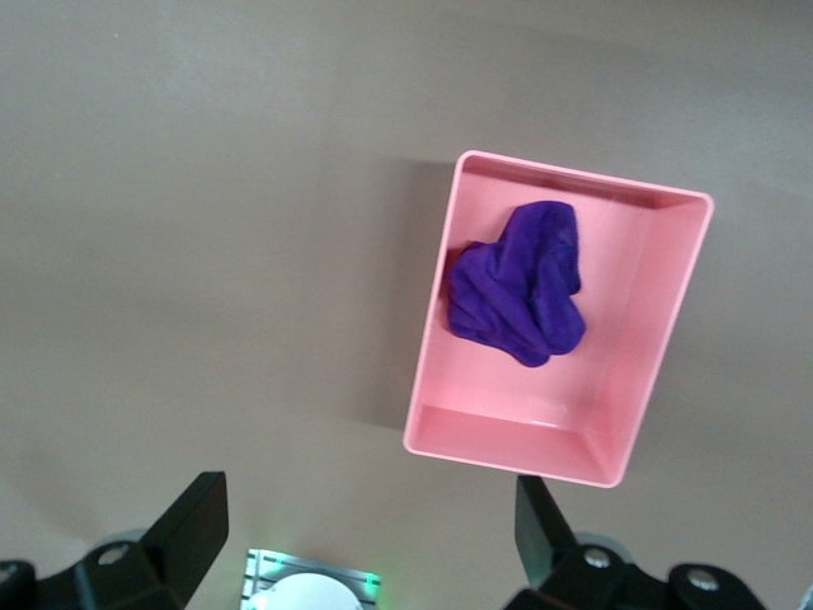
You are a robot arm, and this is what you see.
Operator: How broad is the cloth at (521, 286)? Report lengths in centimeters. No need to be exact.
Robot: Roughly 15 centimeters
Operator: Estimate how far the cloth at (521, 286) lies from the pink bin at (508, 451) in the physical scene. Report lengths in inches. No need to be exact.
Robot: Roughly 7 inches
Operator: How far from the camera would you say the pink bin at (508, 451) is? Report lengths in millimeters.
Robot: Roughly 562 millimeters
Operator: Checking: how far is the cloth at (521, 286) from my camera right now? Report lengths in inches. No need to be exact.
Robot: Roughly 22 inches
